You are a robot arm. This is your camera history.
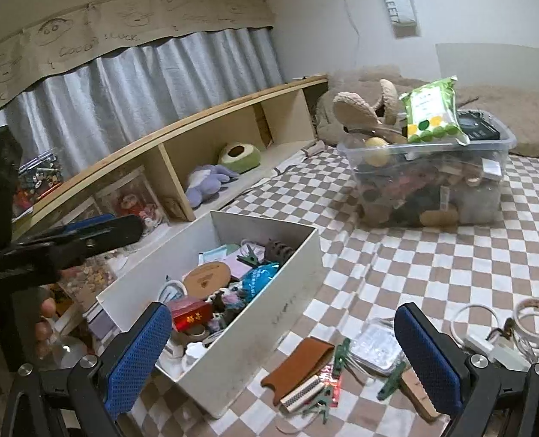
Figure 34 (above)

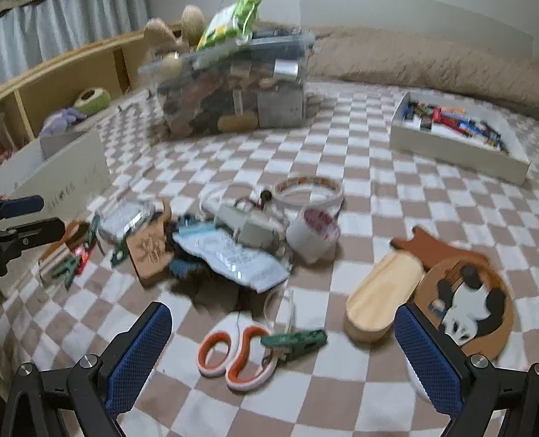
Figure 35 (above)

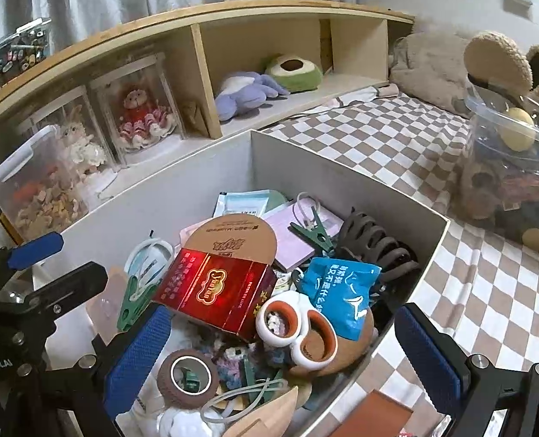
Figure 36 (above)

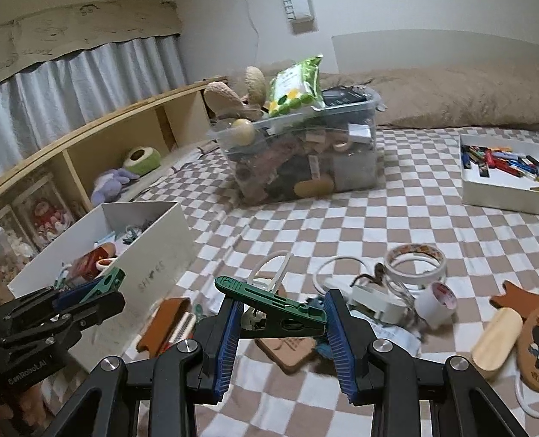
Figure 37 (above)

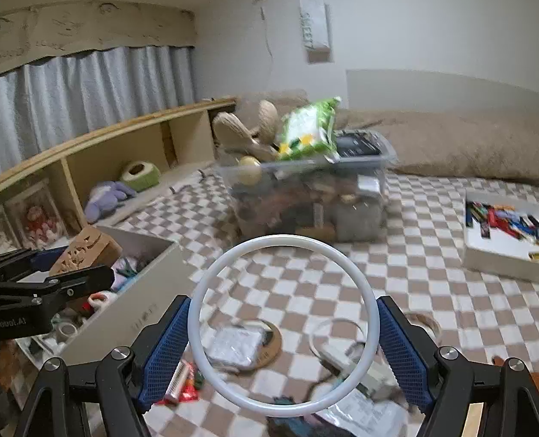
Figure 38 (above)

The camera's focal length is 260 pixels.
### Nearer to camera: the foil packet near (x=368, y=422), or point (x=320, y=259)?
The foil packet near (x=368, y=422).

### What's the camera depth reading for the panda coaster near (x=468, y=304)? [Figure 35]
About 157 mm.

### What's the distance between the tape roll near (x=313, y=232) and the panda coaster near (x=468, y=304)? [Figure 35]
About 149 mm.

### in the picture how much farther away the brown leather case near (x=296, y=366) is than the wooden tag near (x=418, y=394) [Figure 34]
About 90 mm.

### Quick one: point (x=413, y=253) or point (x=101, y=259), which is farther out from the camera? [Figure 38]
Point (x=413, y=253).

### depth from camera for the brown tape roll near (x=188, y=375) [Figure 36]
About 154 mm.

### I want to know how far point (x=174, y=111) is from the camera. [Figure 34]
About 995 mm.

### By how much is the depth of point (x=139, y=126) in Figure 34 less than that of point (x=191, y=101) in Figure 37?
257 mm.

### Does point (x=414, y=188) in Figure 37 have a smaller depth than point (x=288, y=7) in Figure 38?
Yes.

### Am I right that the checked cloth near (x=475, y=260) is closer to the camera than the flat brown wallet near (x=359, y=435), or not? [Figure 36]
No.

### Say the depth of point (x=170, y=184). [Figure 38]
About 965 mm.

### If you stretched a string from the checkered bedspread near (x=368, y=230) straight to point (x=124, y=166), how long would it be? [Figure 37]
About 921 mm.

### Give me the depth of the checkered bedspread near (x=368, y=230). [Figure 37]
About 427 mm.

